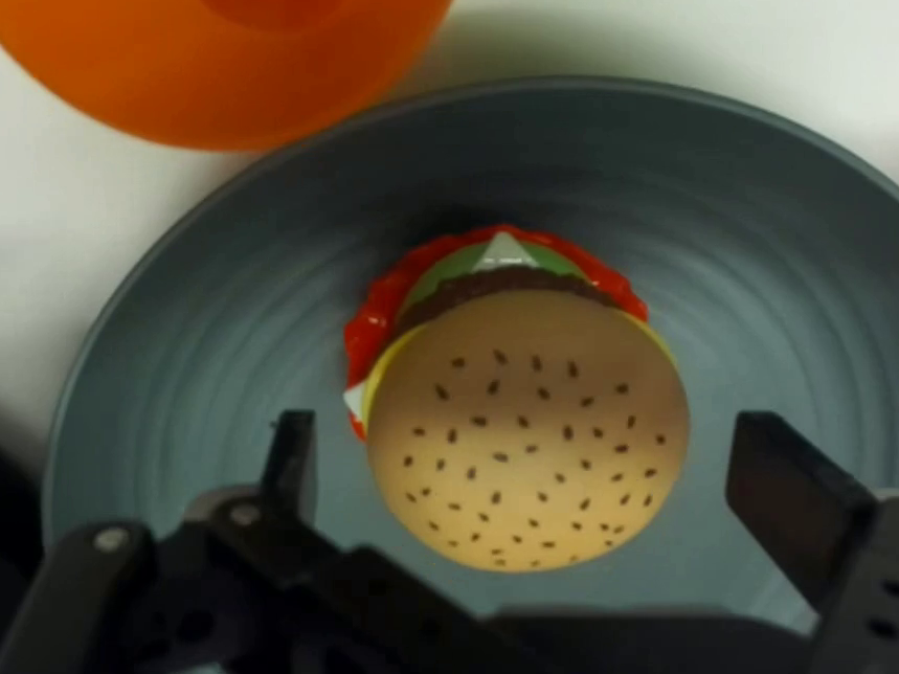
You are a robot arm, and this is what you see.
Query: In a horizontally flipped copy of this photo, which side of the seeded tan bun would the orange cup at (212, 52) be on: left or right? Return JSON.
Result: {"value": "right"}
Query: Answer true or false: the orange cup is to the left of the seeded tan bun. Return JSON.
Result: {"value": "true"}
